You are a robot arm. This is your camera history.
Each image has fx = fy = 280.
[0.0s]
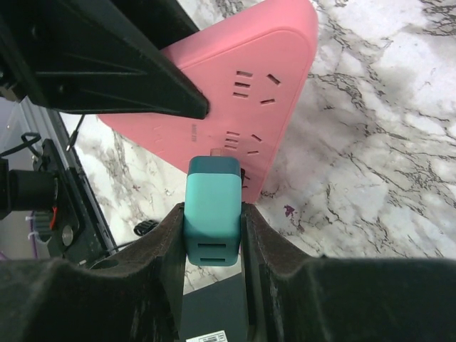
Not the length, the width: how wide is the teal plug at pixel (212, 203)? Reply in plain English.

A gripper closing on the teal plug at pixel (212, 203) needs an opening of about 2.5 cm.

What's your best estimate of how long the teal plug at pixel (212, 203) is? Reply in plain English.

Taking its longest dimension, the teal plug at pixel (212, 203) measures about 5.4 cm.

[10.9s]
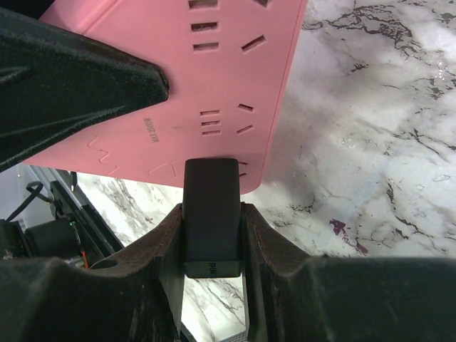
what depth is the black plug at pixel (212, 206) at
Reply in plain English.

Along the camera's viewing axis, the black plug at pixel (212, 206) is 12.1 cm out.

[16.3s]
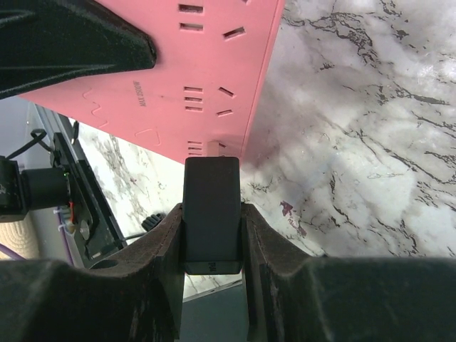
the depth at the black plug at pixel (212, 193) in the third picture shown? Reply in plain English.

Seen from the camera, the black plug at pixel (212, 193) in the third picture shown lies at a depth of 12.4 cm.

